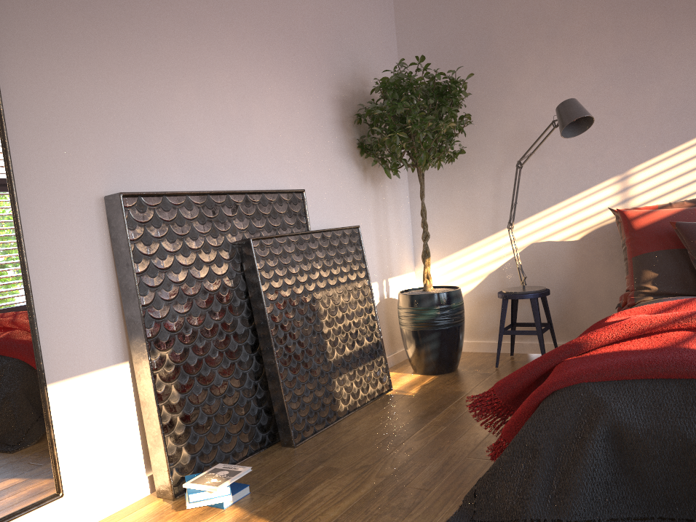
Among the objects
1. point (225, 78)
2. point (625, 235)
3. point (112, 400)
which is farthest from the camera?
point (625, 235)

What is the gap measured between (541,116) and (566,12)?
642 millimetres

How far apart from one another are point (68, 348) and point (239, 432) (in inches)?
35.4

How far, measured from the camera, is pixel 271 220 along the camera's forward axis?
10.9 feet

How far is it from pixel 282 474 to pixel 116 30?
6.42ft

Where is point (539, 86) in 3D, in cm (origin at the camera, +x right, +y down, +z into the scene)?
(126, -115, 432)

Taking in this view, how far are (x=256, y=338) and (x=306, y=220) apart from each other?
78cm

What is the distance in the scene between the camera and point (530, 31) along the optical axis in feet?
14.2

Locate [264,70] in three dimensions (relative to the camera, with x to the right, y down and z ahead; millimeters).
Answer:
(-440, -1001, 3471)

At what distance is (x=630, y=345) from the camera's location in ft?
7.46

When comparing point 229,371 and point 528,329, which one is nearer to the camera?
point 229,371

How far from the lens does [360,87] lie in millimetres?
4335

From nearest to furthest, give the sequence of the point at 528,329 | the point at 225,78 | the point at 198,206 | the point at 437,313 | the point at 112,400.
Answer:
the point at 112,400
the point at 198,206
the point at 225,78
the point at 437,313
the point at 528,329

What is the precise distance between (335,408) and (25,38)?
7.11 feet

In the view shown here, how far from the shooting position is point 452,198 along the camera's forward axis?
471 centimetres

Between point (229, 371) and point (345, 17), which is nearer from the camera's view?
point (229, 371)

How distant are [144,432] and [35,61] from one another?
4.85 ft

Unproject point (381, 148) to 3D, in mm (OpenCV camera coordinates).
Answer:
(205, -691, 4034)

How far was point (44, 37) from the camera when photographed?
2.38 m

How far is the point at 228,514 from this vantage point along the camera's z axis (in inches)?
93.7

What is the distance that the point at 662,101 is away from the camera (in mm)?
3957

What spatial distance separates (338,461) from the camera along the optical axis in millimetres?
2805

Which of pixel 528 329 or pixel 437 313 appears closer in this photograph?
pixel 437 313
